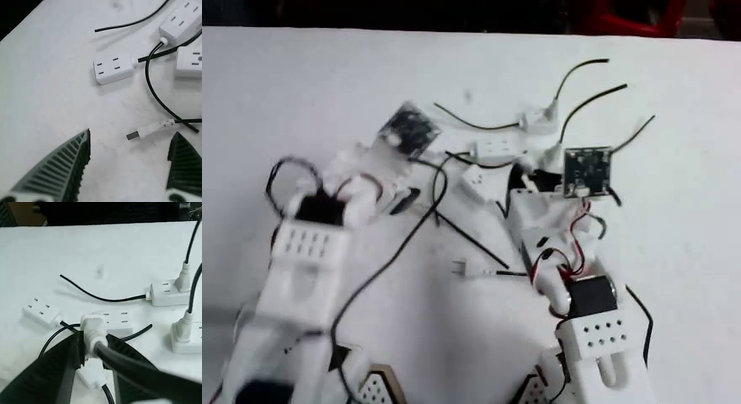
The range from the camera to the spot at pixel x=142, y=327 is 11 inches.
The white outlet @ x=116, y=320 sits 11 inches from the camera.
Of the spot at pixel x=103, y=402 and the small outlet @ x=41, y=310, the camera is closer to the spot at pixel x=103, y=402.
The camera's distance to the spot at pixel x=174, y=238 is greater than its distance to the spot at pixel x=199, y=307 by 3 inches.
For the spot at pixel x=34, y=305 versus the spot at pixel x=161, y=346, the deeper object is the spot at pixel x=34, y=305.
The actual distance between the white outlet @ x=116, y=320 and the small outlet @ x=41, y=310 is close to 4 inches.
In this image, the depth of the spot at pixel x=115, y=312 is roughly 11 inches.
